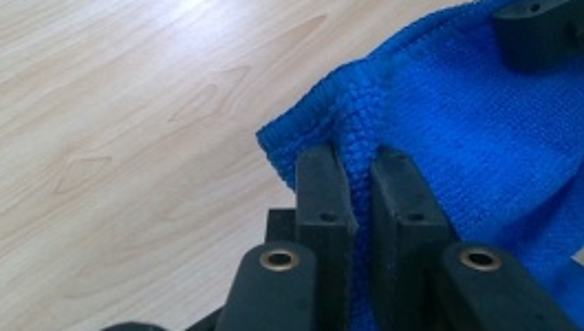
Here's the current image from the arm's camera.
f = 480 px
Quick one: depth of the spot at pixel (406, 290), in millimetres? 75
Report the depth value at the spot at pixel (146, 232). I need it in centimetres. 23.0
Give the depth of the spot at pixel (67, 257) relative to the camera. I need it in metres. 0.222
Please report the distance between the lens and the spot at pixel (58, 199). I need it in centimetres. 23.9
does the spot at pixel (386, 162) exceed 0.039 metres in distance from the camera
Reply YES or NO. YES.
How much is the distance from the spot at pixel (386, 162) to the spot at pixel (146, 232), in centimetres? 16.5
